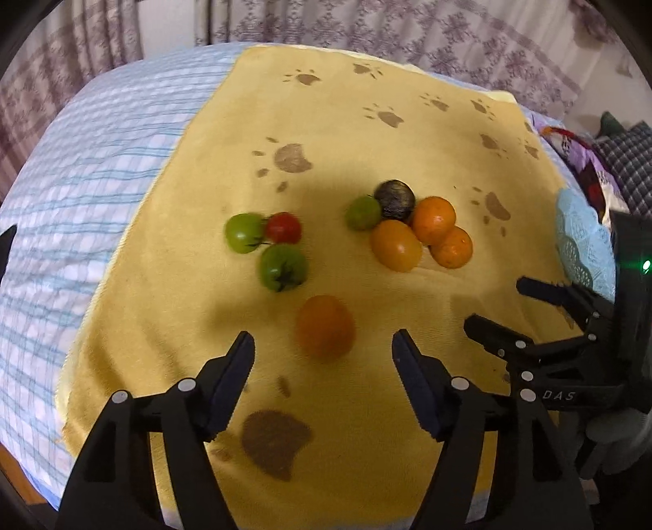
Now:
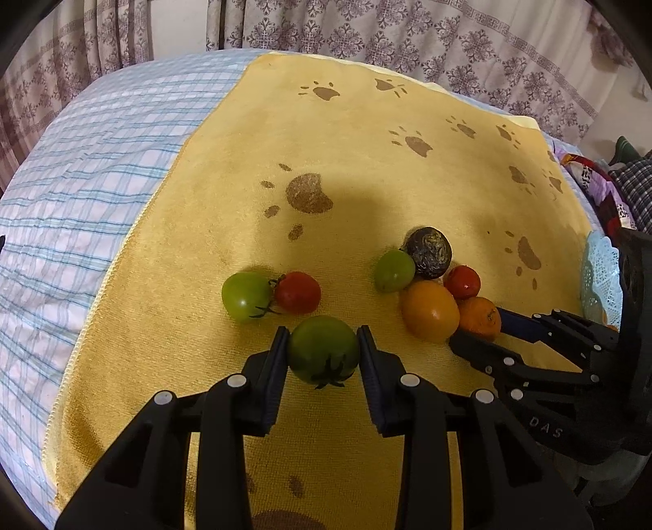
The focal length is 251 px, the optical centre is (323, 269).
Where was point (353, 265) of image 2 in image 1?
[329, 209]
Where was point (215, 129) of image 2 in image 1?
[212, 114]
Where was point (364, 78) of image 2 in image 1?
[342, 64]
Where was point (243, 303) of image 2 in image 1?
[241, 235]
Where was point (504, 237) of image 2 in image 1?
[471, 191]
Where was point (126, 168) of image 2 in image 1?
[136, 150]
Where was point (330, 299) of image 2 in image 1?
[310, 235]
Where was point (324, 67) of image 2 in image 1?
[306, 56]
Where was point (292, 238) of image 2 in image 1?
[280, 191]
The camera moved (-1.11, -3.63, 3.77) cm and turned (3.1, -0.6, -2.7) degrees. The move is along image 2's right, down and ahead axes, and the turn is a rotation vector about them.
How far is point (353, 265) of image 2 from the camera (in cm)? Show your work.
Match in image 1: (329, 209)
Lens distortion: small
Corrected for the turn = (329, 209) rotated by (-3.1, 0.6, 2.7) degrees = (334, 224)
Shift in y = 224 − 265 = -41 px
Pixels from centre = 224 − 269 = -45 px
Depth = (focal length × move down − pixels from centre × move ahead) ÷ shift = (251 × (-3.63) − (-45) × 3.77) ÷ (-41) = (-911.13 − (-169.65)) ÷ (-41) = -741.48 ÷ (-41) = 18.1 cm
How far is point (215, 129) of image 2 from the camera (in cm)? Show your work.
Match in image 1: (212, 114)
Lens distortion: too large to triangulate
Depth by eye ≈ 22.5 cm
